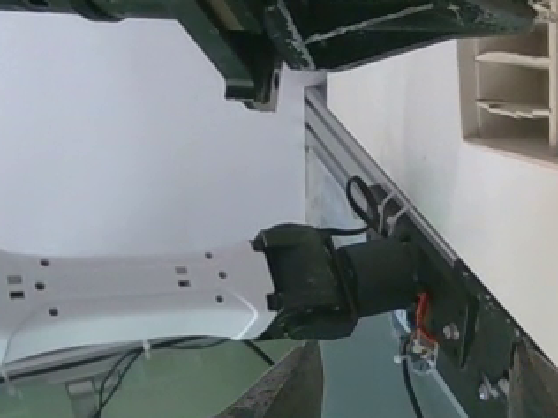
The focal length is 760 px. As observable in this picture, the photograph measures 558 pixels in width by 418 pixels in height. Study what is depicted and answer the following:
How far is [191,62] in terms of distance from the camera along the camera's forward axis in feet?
2.73

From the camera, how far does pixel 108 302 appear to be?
0.52 m

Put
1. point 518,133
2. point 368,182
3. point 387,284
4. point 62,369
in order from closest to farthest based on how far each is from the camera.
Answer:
point 518,133 → point 387,284 → point 368,182 → point 62,369

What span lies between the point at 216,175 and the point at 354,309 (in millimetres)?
343

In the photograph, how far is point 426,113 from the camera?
0.60 meters

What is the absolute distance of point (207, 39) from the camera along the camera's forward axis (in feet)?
0.79

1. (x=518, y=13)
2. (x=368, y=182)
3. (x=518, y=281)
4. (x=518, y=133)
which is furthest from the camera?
(x=368, y=182)

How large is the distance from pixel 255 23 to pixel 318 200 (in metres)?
0.67

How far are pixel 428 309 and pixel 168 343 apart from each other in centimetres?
44.2

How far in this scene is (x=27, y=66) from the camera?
79.0 cm

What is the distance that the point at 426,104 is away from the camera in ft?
1.95

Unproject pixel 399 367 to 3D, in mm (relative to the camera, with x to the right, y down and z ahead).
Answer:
(117, 152, 716)

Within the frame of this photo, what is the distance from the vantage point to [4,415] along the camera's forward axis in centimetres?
93.9

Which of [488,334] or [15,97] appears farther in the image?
[15,97]

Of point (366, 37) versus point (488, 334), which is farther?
point (488, 334)

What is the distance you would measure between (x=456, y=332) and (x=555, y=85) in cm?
32.1

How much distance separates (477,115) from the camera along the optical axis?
1.170ft

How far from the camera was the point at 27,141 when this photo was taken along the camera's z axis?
32.46 inches

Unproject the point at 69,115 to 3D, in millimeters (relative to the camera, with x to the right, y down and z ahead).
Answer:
(-203, -92, 824)

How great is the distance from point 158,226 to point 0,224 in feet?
0.52

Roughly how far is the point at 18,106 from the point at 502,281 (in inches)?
20.36

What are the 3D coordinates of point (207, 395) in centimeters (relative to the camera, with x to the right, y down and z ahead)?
(-9.1, 24.8, 102.4)

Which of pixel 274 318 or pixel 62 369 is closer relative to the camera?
pixel 274 318
